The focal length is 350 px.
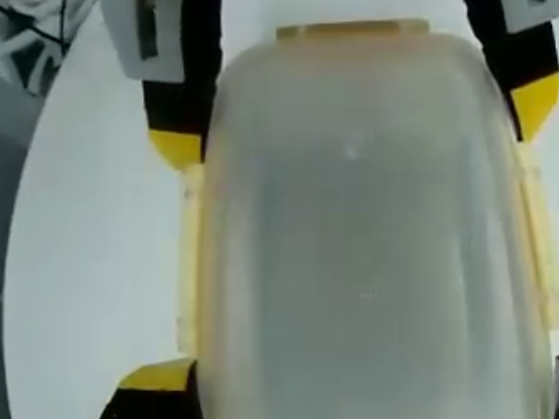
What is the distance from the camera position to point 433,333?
10.3 cm

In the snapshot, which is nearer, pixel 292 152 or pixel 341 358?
pixel 341 358

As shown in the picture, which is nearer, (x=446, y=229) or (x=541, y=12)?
(x=541, y=12)

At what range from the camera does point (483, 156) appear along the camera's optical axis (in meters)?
0.115

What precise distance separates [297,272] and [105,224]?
159 mm

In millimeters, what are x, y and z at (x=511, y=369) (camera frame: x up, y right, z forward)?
(-57, 75, 93)

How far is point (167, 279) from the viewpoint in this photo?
195 millimetres

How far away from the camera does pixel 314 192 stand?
125mm

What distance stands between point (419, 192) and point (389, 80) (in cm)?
4.8

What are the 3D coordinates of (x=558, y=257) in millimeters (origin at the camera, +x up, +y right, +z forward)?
(-28, 145, 143)

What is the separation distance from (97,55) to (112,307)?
0.224 metres

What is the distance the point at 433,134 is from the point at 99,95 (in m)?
0.261

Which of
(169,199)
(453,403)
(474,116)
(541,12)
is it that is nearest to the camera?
(541,12)

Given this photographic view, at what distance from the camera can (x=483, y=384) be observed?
9.3cm

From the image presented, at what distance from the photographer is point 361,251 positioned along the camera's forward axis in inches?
4.57

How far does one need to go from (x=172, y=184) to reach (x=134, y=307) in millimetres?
78

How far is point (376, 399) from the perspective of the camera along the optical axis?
100 mm

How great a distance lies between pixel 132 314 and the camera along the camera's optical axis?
194 millimetres

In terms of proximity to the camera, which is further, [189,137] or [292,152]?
[292,152]

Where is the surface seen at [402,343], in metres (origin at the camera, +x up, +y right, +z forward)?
(-0.044, 0.038, 0.104)

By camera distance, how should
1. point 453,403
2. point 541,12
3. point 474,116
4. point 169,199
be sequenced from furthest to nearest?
1. point 169,199
2. point 474,116
3. point 453,403
4. point 541,12

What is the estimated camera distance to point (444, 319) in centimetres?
10.3
